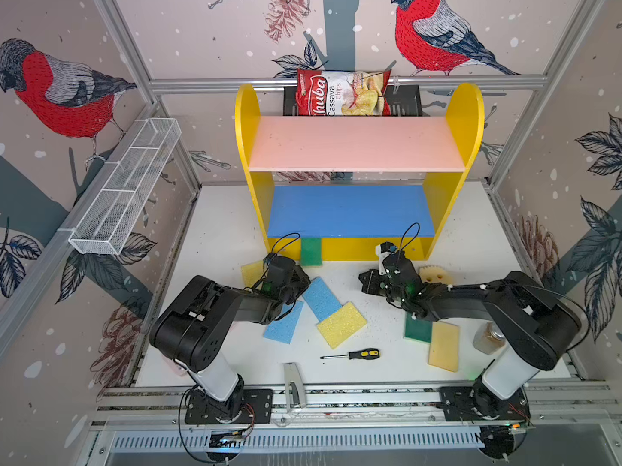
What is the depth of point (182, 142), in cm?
112.0
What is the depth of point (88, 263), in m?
0.738
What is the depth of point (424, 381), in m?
0.795
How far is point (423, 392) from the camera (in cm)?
77.7
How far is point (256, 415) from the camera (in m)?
0.731
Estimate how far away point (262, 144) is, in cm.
75.4
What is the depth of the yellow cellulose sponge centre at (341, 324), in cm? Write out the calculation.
Physical span ≈ 12.0 cm
Edge pixels: (323, 336), (359, 312)
Span in pixels = √((359 - 323)² + (336 - 312)²) = 43 px
Focal length ≈ 310 px
Distance = focal length × physical span / span in pixels = 310 × 12.0 / 43 = 86.5 cm
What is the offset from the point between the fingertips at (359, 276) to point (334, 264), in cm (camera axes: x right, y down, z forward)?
-7.3, -2.6, 4.7
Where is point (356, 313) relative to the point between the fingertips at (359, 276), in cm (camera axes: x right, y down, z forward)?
-1.3, 9.5, -4.4
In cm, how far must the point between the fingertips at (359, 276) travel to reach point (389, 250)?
14.0
